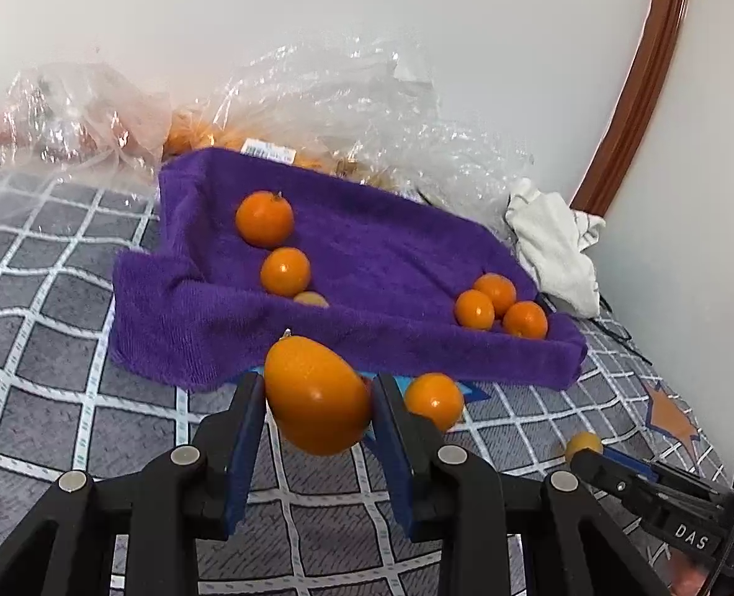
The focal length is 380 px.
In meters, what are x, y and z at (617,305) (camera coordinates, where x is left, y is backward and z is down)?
(-0.501, -0.640, 0.018)

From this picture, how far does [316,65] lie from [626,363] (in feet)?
1.77

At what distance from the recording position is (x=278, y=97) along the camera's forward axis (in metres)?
0.39

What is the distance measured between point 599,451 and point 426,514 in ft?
0.63

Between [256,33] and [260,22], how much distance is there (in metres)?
0.01

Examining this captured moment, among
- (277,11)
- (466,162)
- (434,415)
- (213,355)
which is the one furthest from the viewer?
(466,162)

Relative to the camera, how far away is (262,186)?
1.069ft

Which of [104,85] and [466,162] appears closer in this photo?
[104,85]

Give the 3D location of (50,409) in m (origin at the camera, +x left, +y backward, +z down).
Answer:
(0.130, -0.115, 0.049)

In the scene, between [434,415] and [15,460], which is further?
[434,415]

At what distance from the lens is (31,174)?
0.20 meters

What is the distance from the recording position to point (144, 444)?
12.9cm

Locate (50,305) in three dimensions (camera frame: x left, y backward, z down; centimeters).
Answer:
(16.2, -14.8, 0.5)

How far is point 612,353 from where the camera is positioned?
0.42m

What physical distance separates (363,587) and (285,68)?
1.539ft

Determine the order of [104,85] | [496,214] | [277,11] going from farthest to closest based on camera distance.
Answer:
[496,214] > [277,11] > [104,85]

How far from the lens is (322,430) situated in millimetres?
110

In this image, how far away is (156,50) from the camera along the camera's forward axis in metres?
0.34

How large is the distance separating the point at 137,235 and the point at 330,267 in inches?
5.69

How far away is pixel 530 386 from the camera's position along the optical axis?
28.6 centimetres

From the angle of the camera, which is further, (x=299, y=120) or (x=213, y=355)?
(x=299, y=120)

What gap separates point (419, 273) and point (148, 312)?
0.24 metres

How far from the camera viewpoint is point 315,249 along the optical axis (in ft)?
0.99
